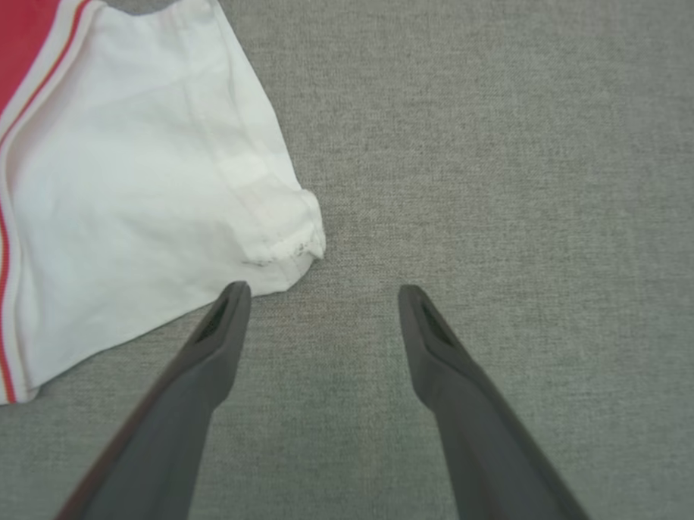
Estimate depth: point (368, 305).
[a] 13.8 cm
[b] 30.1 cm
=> [a] 13.8 cm
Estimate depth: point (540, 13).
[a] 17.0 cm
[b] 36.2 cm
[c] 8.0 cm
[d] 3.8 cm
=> [a] 17.0 cm
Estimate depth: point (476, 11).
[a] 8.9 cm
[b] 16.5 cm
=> [b] 16.5 cm
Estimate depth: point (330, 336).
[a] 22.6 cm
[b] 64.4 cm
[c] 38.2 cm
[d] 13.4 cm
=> [d] 13.4 cm
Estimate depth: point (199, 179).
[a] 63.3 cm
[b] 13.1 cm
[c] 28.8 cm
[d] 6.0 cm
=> [b] 13.1 cm
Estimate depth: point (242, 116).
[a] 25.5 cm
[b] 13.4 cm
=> [b] 13.4 cm
